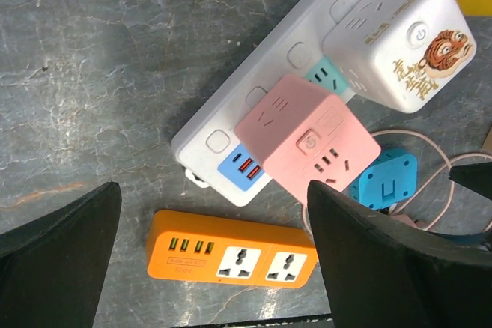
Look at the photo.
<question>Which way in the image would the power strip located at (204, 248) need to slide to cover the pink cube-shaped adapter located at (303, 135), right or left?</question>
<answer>right</answer>
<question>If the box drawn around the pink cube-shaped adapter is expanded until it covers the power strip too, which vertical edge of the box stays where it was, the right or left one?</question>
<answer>right</answer>
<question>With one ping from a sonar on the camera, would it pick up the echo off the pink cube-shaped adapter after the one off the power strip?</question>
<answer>no</answer>
